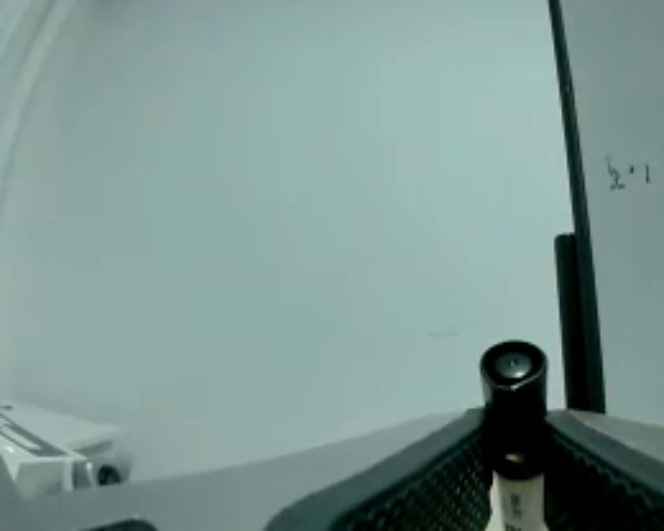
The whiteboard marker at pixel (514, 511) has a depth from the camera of 0.1 m.
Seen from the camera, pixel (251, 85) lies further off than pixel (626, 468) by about 1.6 m.
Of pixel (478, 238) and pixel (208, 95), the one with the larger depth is pixel (208, 95).
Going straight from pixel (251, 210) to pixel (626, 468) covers 1.6 m.
